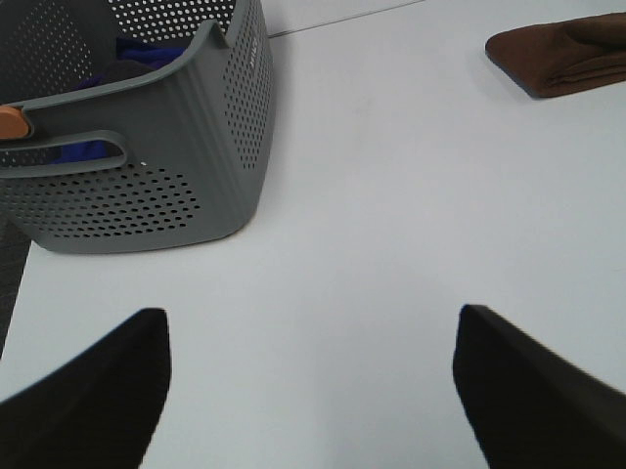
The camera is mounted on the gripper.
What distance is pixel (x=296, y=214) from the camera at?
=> 47.8 centimeters
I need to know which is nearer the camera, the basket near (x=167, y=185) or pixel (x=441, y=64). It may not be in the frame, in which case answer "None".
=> The basket near (x=167, y=185)
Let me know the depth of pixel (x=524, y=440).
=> 8.8 centimeters
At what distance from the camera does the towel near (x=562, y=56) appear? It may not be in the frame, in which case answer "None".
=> 51.1 centimeters
